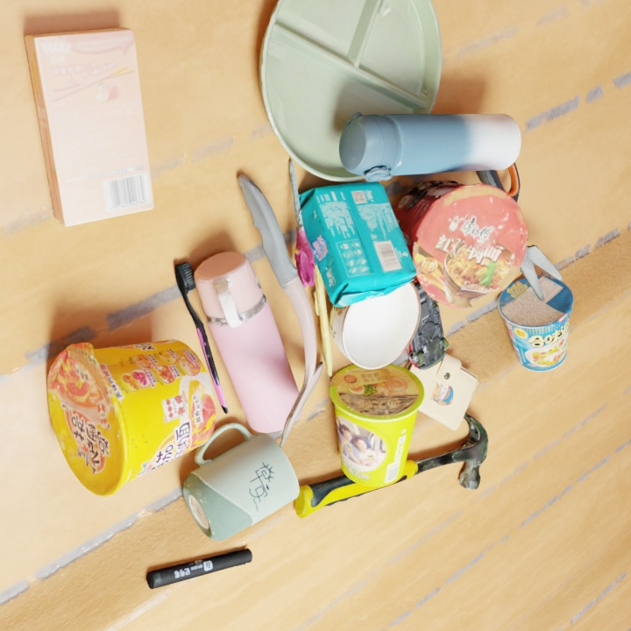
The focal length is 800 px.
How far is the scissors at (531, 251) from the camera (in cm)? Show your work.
Opposite edges: (490, 169), (550, 300)
True size across the view ~ 18.1 cm
Apparent size = sqrt((550 - 490)**2 + (300 - 169)**2) = 144 px
Depth = focal length * true size / apparent size = 800 * 18.1 / 144 = 100.6 cm
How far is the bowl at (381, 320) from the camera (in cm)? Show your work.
Opposite edges: (334, 342), (420, 311)
True size across the view ~ 10.5 cm
Apparent size = sqrt((420 - 334)**2 + (342 - 311)**2) = 91 px
Depth = focal length * true size / apparent size = 800 * 10.5 / 91 = 92.3 cm
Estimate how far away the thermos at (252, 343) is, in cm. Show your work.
Opposite edges: (209, 256), (281, 431)
True size across the view ~ 19.5 cm
Apparent size = sqrt((281 - 209)**2 + (431 - 256)**2) = 189 px
Depth = focal length * true size / apparent size = 800 * 19.5 / 189 = 82.5 cm
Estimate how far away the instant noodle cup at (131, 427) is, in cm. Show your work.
Opposite edges: (49, 415), (216, 415)
True size across the view ~ 15.6 cm
Apparent size = 216 - 49 = 167 px
Depth = focal length * true size / apparent size = 800 * 15.6 / 167 = 74.7 cm
